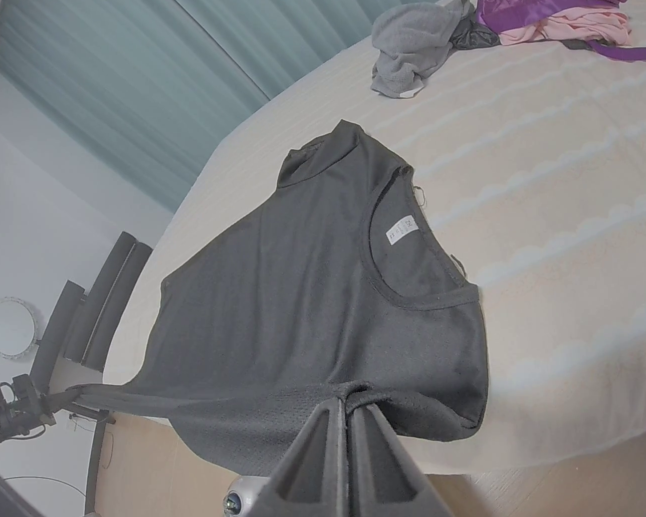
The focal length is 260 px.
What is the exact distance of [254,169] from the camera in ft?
2.123

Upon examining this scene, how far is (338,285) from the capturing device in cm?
25.1

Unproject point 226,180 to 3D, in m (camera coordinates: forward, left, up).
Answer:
(0.781, 0.305, 0.245)

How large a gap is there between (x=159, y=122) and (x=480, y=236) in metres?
2.321

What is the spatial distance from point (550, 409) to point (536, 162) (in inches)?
8.20

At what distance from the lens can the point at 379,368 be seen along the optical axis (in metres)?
0.181

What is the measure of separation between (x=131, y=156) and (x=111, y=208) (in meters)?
0.499

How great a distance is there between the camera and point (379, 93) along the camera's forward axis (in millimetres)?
459

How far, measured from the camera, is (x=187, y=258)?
61.8 cm

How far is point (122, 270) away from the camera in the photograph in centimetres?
193.2

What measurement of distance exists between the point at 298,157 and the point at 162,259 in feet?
2.111

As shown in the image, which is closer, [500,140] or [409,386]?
[409,386]

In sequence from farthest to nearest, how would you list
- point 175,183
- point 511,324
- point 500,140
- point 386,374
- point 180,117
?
point 175,183, point 180,117, point 500,140, point 386,374, point 511,324

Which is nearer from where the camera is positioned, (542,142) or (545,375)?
(545,375)

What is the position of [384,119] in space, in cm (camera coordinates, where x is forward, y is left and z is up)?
(38.7, -9.9, 22.8)

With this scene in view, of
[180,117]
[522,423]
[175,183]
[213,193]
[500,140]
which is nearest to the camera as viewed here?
[522,423]

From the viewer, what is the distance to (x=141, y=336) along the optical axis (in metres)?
0.575

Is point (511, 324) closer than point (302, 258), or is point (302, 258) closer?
point (511, 324)

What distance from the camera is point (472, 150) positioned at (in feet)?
0.797

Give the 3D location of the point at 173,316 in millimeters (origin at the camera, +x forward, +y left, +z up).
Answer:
(478, 305, -115)

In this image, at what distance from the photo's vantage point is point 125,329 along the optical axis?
0.721m

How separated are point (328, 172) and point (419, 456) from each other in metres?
0.367

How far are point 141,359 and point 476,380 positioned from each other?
2.149 ft
